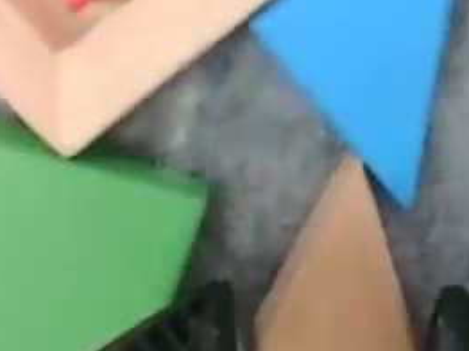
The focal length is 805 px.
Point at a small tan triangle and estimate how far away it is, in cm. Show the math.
Pixel: (340, 305)
Endpoints: (253, 331), (401, 291)
Size in pixels = sqrt((401 - 253)**2 + (331 - 291)**2) = 153 px
Physical size ~ 2.4 cm
Depth = focal length * physical size / size in pixels = 805 * 2.4 / 153 = 12.6 cm
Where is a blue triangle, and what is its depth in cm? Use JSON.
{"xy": [387, 40], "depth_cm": 10.5}
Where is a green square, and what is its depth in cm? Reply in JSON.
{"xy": [52, 276], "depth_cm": 11.4}
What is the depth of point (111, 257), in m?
0.11
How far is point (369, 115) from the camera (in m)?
0.11
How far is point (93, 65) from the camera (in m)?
0.10
